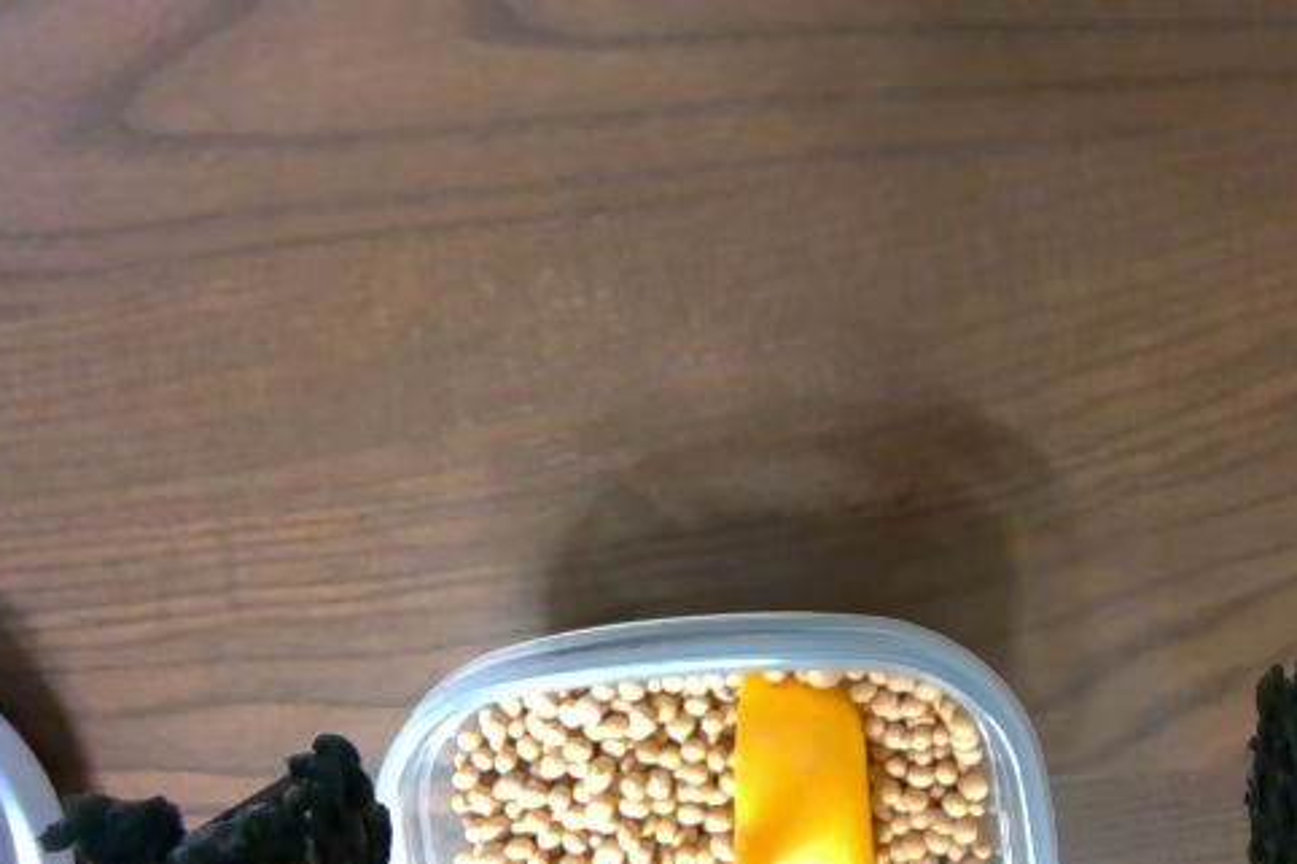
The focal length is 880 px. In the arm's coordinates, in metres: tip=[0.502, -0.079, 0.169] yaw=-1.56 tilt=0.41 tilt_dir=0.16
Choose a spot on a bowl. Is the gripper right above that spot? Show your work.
Bowl: at (776, 641)
Spot straight below the gripper: (817, 616)
Offset right in the picture ≈ -0.010 m
Offset up in the picture ≈ -0.006 m
Picture right, in the arm's axes = (cos(yaw), sin(yaw)) = (cos(-1.56), sin(-1.56)) = (0.011, -1.000)
Picture up, in the arm's axes = (-sin(yaw), cos(yaw)) = (1.000, 0.011)
Move = offset right × picture right + offset up × picture up = -0.010 × (0.011, -1.000) + (-0.006) × (1.000, 0.011) = (-0.006, 0.010) m
Goal = tip + move = (0.502, -0.079) + (-0.006, 0.010) = (0.496, -0.069) m
Distance to move = √((-0.006)² + 0.010²) = 0.012 m
Lined up (within 0.02 m)? 0.012 < 0.02, so yes
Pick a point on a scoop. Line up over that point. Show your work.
Scoop: at (805, 838)
Spot straight below the gripper: (817, 616)
Offset right in the picture ≈ -0.003 m
Offset up in the picture ≈ -0.052 m
Picture right, in the arm's axes = (cos(yaw), sin(yaw)) = (cos(-1.56), sin(-1.56)) = (0.011, -1.000)
Picture up, in the arm's axes = (-sin(yaw), cos(yaw)) = (1.000, 0.011)
Move = offset right × picture right + offset up × picture up = -0.003 × (0.011, -1.000) + (-0.052) × (1.000, 0.011) = (-0.052, 0.002) m
Goal = tip + move = (0.502, -0.079) + (-0.052, 0.002) = (0.450, -0.077) m
Distance to move = √((-0.052)² + 0.002²) = 0.052 m
Lined up before moving (within 0.02 m)? 0.052 ≥ 0.02, so no
